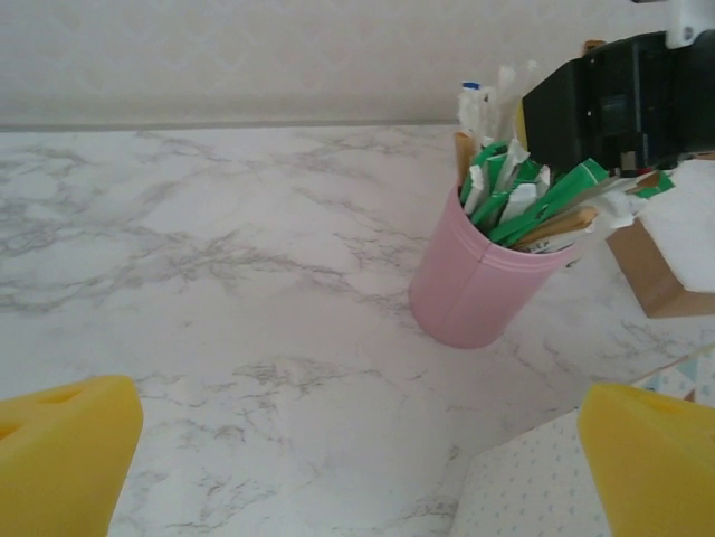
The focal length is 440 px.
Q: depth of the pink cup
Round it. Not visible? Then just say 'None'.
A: Approx. 0.34 meters.
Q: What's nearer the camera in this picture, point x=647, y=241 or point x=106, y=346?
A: Point x=106, y=346.
